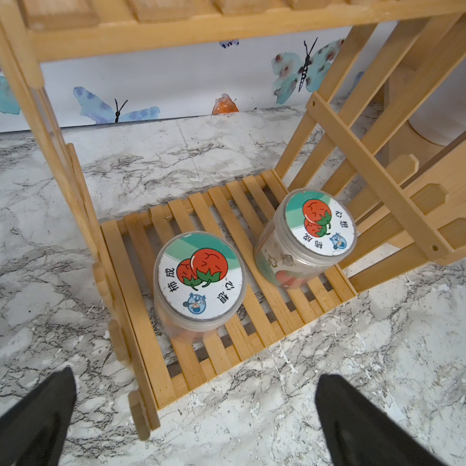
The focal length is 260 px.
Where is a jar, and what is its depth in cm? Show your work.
Position in the image: (308, 237)
Endpoints: (276, 284), (334, 200)
Size in the image = sqrt((334 - 276)^2 + (284 - 200)^2) = 102 px
Real size ≈ 11.0 cm
Depth = focal length * real size / size in the image = 260 * 11.0 / 102 = 28.0 cm
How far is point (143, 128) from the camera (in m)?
0.443
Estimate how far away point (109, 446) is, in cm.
25.3
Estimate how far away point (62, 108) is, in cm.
40.9
